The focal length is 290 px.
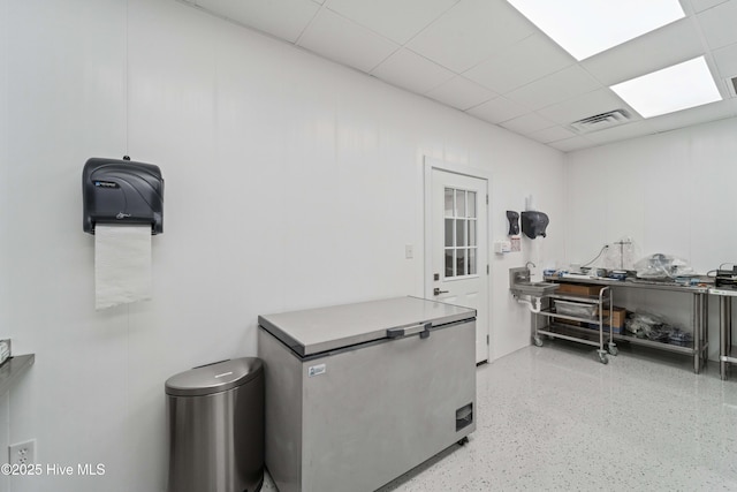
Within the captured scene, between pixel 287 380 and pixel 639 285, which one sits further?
pixel 639 285

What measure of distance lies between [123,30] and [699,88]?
4.58 meters

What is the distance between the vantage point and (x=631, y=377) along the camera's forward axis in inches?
123

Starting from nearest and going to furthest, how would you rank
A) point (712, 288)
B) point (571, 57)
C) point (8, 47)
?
point (8, 47) < point (571, 57) < point (712, 288)

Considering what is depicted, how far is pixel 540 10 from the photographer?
184 centimetres

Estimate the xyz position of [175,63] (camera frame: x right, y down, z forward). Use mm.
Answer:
(-1139, -1074, 1727)

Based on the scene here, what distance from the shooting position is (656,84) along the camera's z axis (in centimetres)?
270

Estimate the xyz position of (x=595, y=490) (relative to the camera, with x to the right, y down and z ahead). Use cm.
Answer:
(132, 142, 170)

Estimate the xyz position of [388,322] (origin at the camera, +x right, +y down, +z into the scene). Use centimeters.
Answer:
(13, 47, 182)

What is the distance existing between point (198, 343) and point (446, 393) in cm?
161

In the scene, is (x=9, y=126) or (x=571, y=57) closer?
(x=9, y=126)

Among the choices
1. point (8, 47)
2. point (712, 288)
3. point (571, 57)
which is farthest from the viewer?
point (712, 288)

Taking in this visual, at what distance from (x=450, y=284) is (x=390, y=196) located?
117cm

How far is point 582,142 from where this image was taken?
4242 millimetres

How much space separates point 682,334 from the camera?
11.3 feet

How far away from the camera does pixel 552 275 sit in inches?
165

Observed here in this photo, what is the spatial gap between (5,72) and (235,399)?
1.90 meters

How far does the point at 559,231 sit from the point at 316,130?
4.21 m

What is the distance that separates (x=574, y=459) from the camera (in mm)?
1948

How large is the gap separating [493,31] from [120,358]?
305 cm

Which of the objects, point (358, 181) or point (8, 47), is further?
point (358, 181)

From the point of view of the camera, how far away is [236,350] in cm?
189

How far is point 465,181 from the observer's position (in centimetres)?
325
